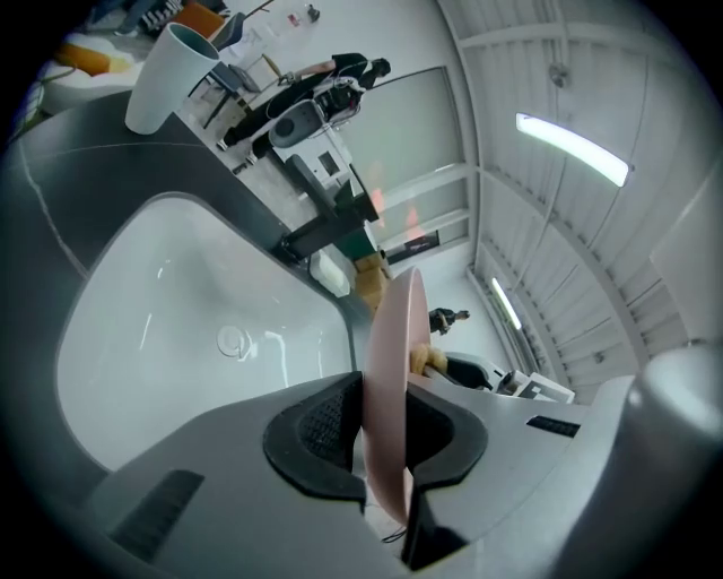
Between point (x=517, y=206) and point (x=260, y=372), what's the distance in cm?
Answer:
Around 338 cm, point to point.
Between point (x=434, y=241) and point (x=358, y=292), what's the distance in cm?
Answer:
Around 253 cm, point to point.
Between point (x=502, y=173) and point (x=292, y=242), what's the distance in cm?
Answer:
Around 330 cm, point to point.
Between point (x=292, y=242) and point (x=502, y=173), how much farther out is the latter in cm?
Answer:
Point (x=502, y=173) sits 168 cm further back.
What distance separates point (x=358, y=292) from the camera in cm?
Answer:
263 cm or so.
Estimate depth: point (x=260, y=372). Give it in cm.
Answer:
Point (x=260, y=372) sits about 19 cm away.
